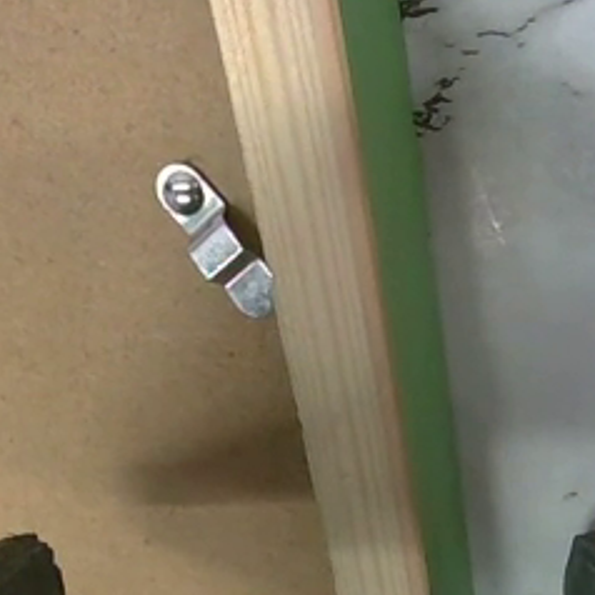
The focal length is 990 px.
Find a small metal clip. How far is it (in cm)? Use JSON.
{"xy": [188, 198], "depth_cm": 13.7}
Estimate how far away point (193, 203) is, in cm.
13.7
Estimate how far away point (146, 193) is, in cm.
14.0
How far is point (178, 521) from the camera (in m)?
0.170
